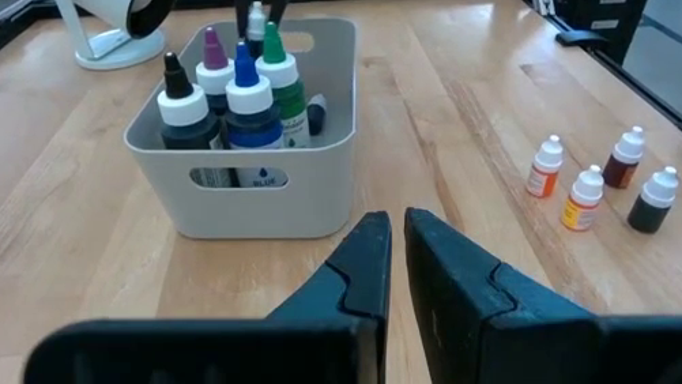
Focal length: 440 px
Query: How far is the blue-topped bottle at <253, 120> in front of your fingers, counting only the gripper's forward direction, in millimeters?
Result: 166mm.
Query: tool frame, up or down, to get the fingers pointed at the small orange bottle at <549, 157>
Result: Down.
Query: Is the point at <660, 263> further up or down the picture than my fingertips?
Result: Down.
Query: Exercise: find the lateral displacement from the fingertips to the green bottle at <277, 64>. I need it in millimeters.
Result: 62mm left.
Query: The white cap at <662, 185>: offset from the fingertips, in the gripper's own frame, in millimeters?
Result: 187mm right, 65mm down, 156mm forward.
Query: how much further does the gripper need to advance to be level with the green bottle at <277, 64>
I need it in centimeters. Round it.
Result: 20cm.
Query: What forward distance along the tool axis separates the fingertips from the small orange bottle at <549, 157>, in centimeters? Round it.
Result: 20cm.
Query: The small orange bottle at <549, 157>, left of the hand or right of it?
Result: Right.
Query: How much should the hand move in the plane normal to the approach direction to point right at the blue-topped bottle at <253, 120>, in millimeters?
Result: 72mm left, 25mm down.
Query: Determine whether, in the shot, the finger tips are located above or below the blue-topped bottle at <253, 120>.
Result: Below.
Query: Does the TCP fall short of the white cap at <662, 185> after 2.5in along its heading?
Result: Yes.
